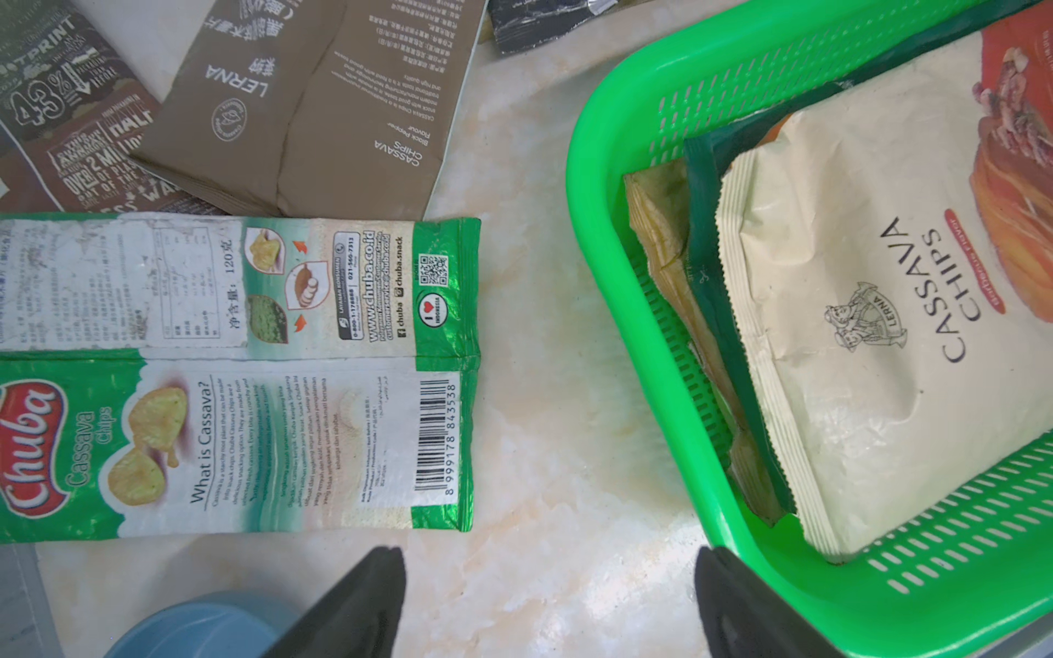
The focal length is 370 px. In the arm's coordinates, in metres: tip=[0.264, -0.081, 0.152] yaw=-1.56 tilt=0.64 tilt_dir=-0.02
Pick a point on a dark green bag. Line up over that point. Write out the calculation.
Dark green bag: pixel (707, 239)
Going straight down, the gripper lands at: (533, 468)
Offset right in the image: about 0.090 m
Offset up in the image: about 0.115 m
Image right, in the arm's axes = (cos(yaw), sin(yaw)) = (cos(-1.56), sin(-1.56)) = (0.011, -1.000)
Image up, in the arm's axes = (-sin(yaw), cos(yaw)) = (1.000, 0.011)
Move = offset right * image right + offset up * image up = 0.090 * (0.011, -1.000) + 0.115 * (1.000, 0.011) = (0.116, -0.089) m
Goal = tip + move = (0.264, -0.081) + (0.116, -0.089) = (0.380, -0.170) m
Length of the move = sqrt(0.116^2 + (-0.089)^2) = 0.146 m
Lined up already (within 0.02 m)? 0.146 >= 0.02, so no
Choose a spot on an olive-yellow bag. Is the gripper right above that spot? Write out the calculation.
Olive-yellow bag: pixel (660, 228)
Going straight down, the gripper lands at: (533, 468)
Offset right in the image: about 0.071 m
Offset up in the image: about 0.127 m
Image right, in the arm's axes = (cos(yaw), sin(yaw)) = (cos(-1.56), sin(-1.56)) = (0.011, -1.000)
Image up, in the arm's axes = (-sin(yaw), cos(yaw)) = (1.000, 0.011)
Move = offset right * image right + offset up * image up = 0.071 * (0.011, -1.000) + 0.127 * (1.000, 0.011) = (0.128, -0.070) m
Goal = tip + move = (0.264, -0.081) + (0.128, -0.070) = (0.392, -0.151) m
Length of the move = sqrt(0.128^2 + (-0.070)^2) = 0.146 m
Lined up (within 0.02 m)? 0.146 >= 0.02, so no
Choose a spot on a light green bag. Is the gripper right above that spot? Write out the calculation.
Light green bag: pixel (228, 370)
Going straight down, the gripper lands at: (533, 468)
Offset right in the image: about -0.179 m
Offset up in the image: about 0.057 m
Image right, in the arm's axes = (cos(yaw), sin(yaw)) = (cos(-1.56), sin(-1.56)) = (0.011, -1.000)
Image up, in the arm's axes = (-sin(yaw), cos(yaw)) = (1.000, 0.011)
Move = offset right * image right + offset up * image up = -0.179 * (0.011, -1.000) + 0.057 * (1.000, 0.011) = (0.055, 0.180) m
Goal = tip + move = (0.264, -0.081) + (0.055, 0.180) = (0.319, 0.099) m
Length of the move = sqrt(0.055^2 + 0.180^2) = 0.188 m
Lined up (within 0.02 m)? 0.188 >= 0.02, so no
